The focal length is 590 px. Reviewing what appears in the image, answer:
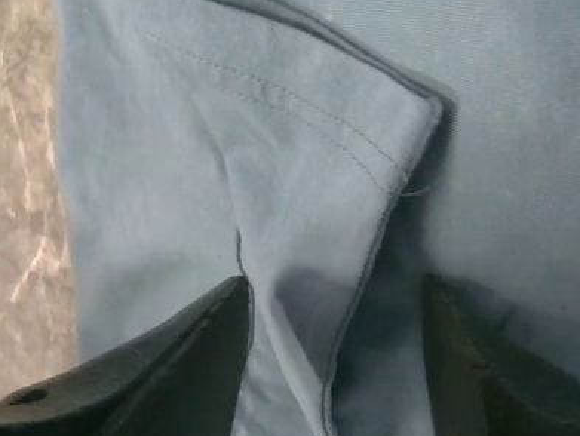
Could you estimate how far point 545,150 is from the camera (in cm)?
11.9

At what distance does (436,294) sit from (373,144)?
0.04m

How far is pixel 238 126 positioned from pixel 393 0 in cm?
6.2

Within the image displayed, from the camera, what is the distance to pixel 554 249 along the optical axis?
123mm

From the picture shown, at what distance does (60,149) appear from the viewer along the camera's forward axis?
0.839ft

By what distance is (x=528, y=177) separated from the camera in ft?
0.40

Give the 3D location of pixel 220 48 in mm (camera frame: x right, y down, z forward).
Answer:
(-19, -47, 164)

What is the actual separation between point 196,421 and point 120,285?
0.566ft

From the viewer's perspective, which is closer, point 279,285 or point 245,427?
point 279,285

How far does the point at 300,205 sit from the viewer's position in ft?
0.54

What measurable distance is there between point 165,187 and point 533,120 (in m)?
0.14

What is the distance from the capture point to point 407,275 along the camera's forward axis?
0.489ft

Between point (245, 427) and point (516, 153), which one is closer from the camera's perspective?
point (516, 153)

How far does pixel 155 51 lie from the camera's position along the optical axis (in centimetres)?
19.5

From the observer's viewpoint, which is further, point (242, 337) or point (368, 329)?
point (368, 329)

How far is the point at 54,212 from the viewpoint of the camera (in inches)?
11.87

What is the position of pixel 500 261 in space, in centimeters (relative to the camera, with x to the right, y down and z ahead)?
(4.9, 1.0, 13.2)

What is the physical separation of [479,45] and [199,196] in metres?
0.11

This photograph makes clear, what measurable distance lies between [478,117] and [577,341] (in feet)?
0.18

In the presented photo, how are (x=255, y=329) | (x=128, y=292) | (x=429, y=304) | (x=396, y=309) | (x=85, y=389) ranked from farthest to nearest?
(x=128, y=292), (x=255, y=329), (x=396, y=309), (x=429, y=304), (x=85, y=389)

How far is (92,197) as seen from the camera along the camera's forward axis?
25.6 centimetres

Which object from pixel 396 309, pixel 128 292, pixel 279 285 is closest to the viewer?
pixel 396 309

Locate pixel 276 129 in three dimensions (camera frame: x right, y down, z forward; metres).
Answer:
(-0.004, -0.025, 0.166)
